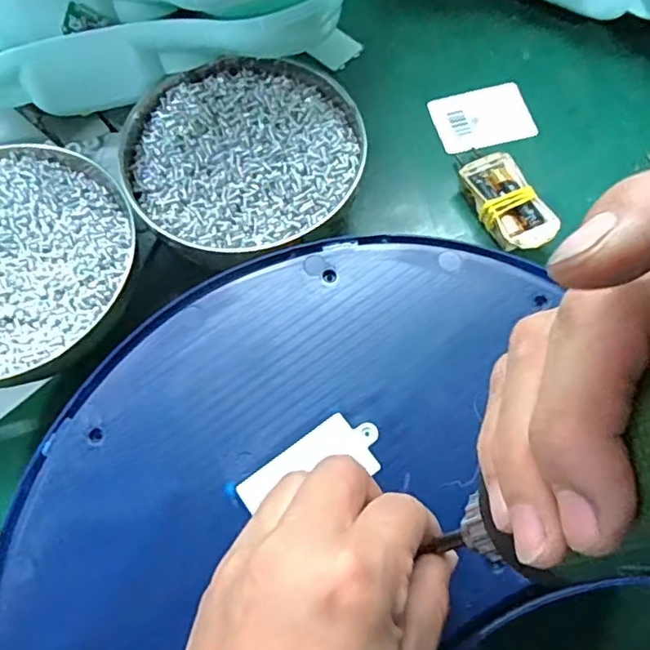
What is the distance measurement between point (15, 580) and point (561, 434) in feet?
0.807

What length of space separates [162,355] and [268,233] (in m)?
0.094

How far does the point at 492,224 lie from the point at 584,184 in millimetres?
95

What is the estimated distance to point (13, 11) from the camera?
1.102ft

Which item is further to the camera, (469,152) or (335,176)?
(469,152)

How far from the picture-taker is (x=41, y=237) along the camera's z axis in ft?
1.082

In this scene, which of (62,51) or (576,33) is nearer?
(62,51)

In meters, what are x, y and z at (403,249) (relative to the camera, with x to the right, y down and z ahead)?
(0.042, -0.040, 0.314)

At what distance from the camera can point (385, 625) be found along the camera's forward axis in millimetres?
163

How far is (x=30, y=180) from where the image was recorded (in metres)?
0.343

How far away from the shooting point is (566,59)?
449 mm

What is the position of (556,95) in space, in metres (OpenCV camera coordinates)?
(0.174, -0.173, 0.443)

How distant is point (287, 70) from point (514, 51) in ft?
0.614

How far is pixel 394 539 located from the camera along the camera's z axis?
180mm

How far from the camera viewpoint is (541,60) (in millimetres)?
448

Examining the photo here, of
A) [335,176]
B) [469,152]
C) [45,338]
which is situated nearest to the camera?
[45,338]

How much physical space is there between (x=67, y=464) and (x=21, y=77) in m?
0.243

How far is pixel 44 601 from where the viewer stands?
25.2 centimetres

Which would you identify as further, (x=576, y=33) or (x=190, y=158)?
(x=576, y=33)

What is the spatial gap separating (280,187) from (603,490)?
0.883ft

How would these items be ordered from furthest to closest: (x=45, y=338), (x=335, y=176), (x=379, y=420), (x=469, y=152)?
(x=469, y=152) > (x=335, y=176) > (x=45, y=338) > (x=379, y=420)

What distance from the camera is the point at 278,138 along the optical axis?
14.00 inches

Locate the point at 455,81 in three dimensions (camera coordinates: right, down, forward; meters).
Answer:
(0.098, -0.184, 0.444)
